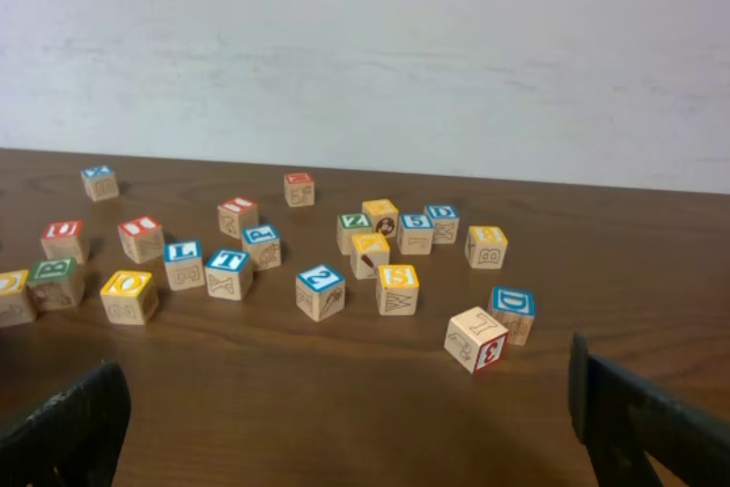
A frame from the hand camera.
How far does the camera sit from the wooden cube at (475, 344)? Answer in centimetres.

30.1 centimetres

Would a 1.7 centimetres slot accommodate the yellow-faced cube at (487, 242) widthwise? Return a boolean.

False

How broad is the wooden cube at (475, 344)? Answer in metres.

0.044 metres

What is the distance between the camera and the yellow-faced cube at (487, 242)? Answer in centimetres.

40.5 centimetres

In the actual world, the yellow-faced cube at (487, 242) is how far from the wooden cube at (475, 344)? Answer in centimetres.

13.2 centimetres

